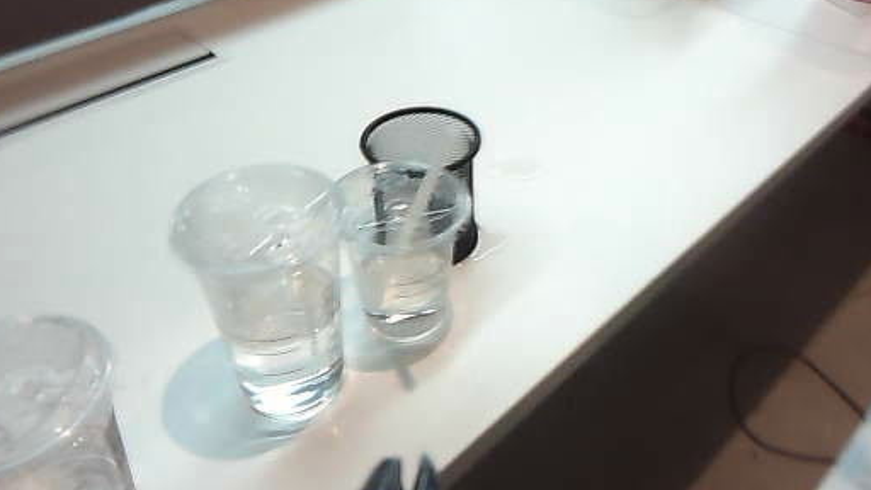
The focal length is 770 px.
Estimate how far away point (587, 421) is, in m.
1.36
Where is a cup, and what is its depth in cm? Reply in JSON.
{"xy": [254, 233], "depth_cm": 42.7}
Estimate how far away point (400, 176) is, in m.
0.52
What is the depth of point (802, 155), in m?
0.76
